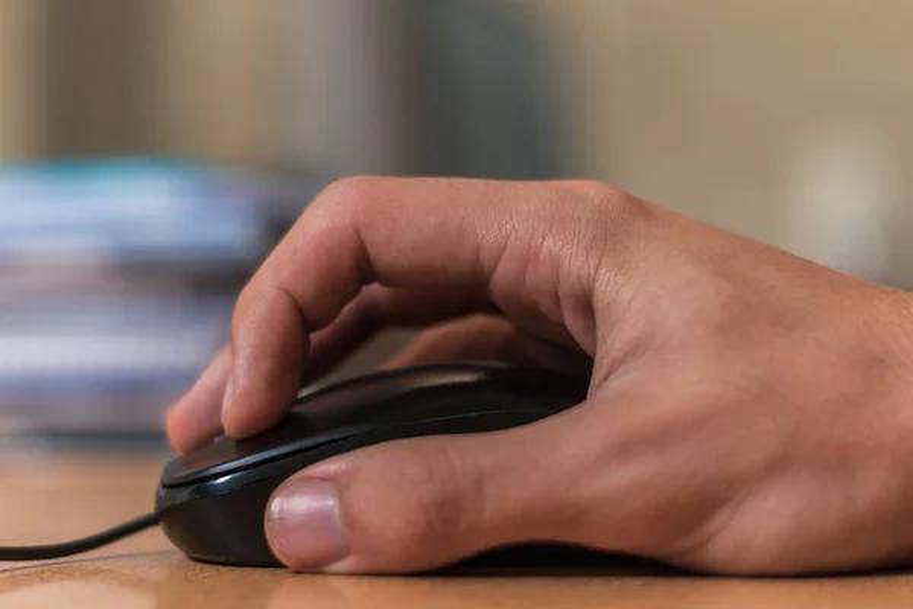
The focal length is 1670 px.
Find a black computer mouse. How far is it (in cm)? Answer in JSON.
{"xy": [338, 427], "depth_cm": 34.6}
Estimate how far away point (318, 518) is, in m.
0.325
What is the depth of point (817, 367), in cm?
33.2
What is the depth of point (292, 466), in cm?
33.9
